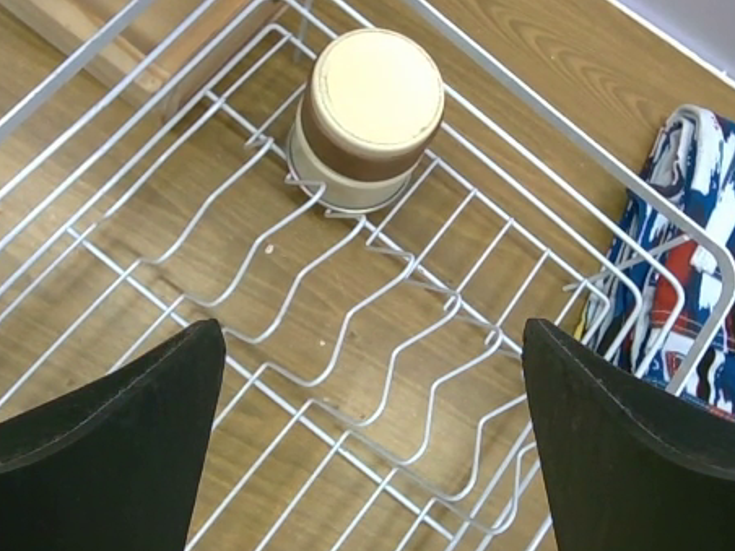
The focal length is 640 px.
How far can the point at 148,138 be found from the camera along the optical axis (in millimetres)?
389

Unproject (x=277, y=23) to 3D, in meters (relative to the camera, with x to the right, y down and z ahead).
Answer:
(-0.057, -0.160, 0.402)

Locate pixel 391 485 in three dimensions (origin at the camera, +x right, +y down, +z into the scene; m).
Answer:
(0.014, 0.122, 0.376)

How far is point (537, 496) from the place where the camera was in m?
0.388

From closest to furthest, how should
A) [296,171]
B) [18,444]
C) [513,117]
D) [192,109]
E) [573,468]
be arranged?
[18,444] < [573,468] < [296,171] < [192,109] < [513,117]

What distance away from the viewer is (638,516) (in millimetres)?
80

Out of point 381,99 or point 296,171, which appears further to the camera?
point 296,171

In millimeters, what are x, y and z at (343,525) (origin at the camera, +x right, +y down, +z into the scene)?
(-13, 142, 369)

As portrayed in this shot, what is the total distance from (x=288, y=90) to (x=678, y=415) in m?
0.362

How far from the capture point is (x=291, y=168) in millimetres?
363

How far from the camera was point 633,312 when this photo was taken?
1.258 feet

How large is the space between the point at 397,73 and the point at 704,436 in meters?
0.249

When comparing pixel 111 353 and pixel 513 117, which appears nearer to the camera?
pixel 111 353

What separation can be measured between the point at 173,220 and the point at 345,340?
12.5cm

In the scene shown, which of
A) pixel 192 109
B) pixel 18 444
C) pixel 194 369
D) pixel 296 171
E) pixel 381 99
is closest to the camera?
pixel 18 444

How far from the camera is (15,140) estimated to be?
379mm

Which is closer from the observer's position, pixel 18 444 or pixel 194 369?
pixel 18 444

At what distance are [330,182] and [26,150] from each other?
187 millimetres

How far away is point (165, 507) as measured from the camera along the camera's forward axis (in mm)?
116

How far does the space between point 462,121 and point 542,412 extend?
12.68 inches

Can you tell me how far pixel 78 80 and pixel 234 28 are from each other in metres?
0.107

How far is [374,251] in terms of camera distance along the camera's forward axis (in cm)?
39.9

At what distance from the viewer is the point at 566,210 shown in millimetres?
424
